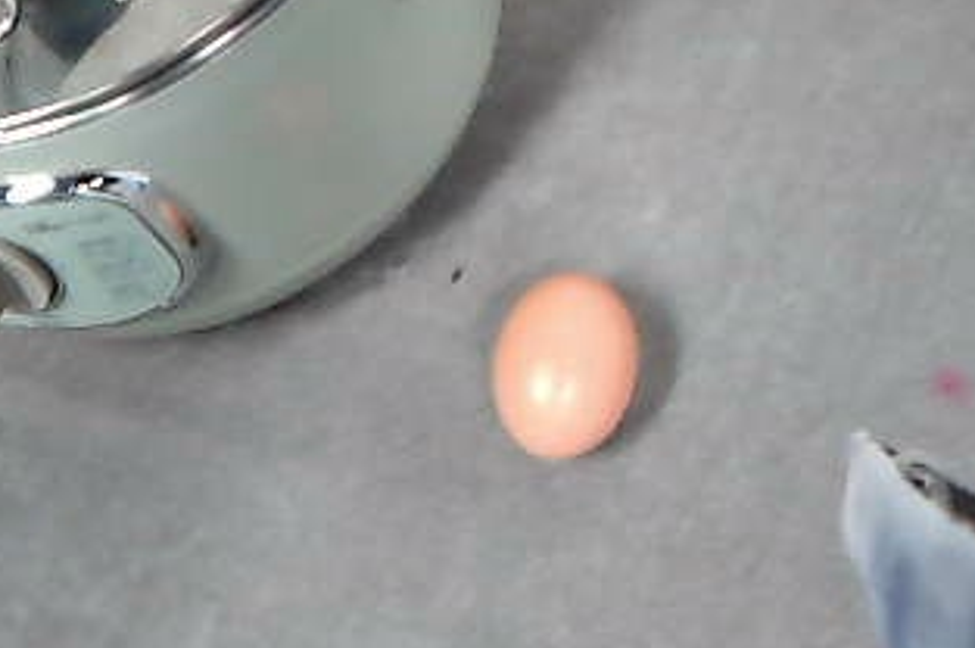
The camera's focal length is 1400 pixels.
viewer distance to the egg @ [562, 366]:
405 millimetres
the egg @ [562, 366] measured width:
44 millimetres
